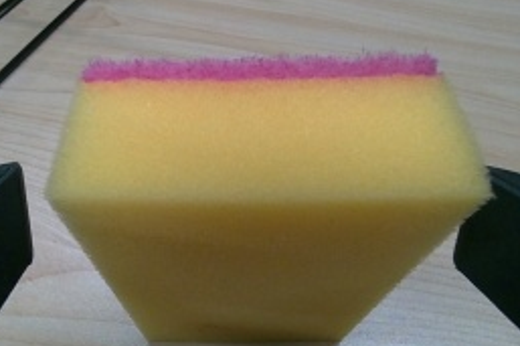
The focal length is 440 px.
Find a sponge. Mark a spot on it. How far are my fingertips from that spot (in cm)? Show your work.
Where the fingertips would meet: at (240, 189), depth ≈ 11.2 cm
Sponge: at (264, 179), depth ≈ 7.0 cm
Forward = object depth - fingertip depth = 7.0 - 11.2 = -4.2 cm
Right of the fingertips ≈ 0.0 cm
Down from the fingertips ≈ -0.4 cm
Total distance = sqrt(forward^2 + right^2 + down^2) = sqrt((-4.2)^2 + 0.0^2 + (-0.4)^2) = 4.2 cm
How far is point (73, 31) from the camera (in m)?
0.286
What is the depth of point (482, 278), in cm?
8.6
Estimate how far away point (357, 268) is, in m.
0.092
